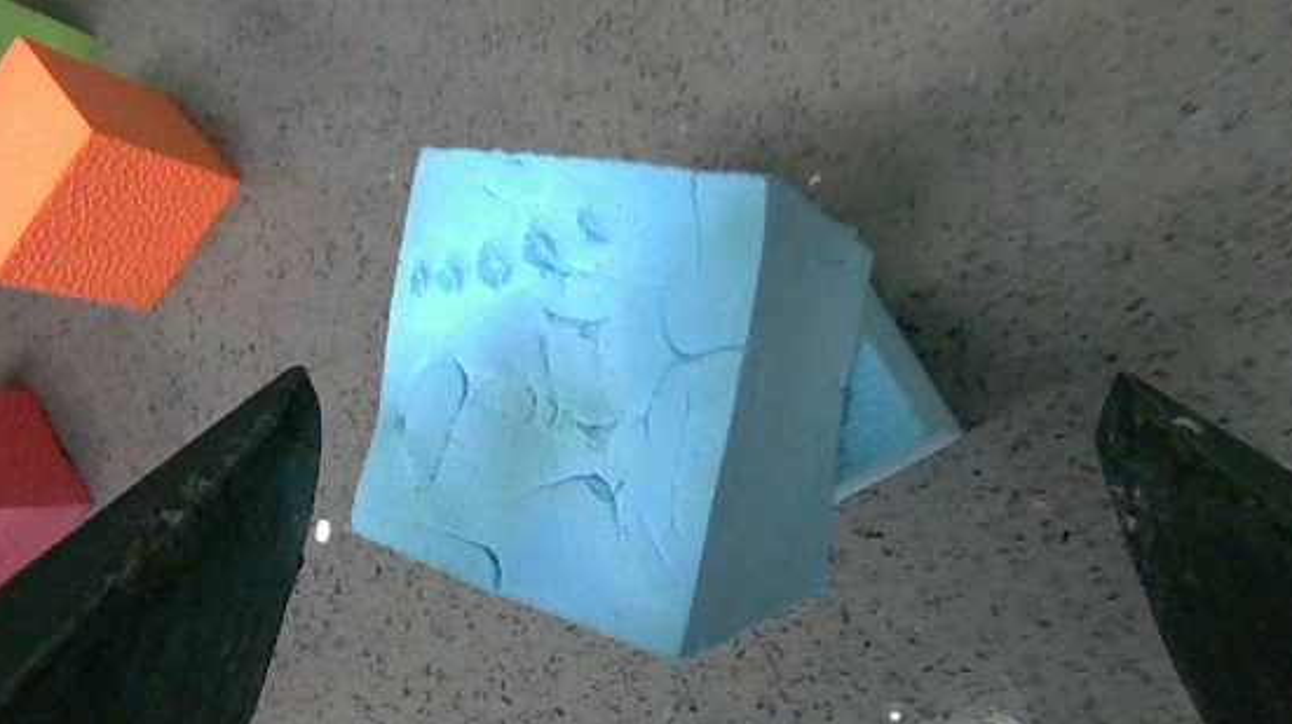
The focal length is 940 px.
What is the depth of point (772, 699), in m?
0.221
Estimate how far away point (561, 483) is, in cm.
12.3
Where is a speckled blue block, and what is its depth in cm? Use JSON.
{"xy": [622, 340], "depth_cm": 12.5}
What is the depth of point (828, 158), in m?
0.247
